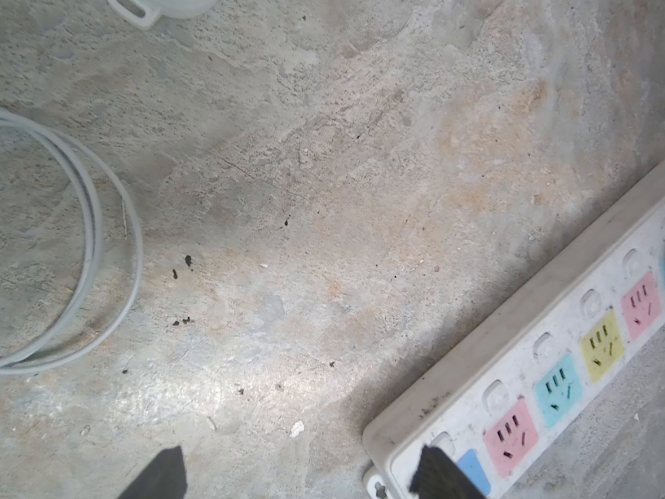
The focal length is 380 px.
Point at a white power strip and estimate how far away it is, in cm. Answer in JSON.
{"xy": [510, 386], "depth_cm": 21.0}
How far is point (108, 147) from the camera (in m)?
0.156
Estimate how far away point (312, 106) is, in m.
0.184
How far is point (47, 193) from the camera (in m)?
0.151
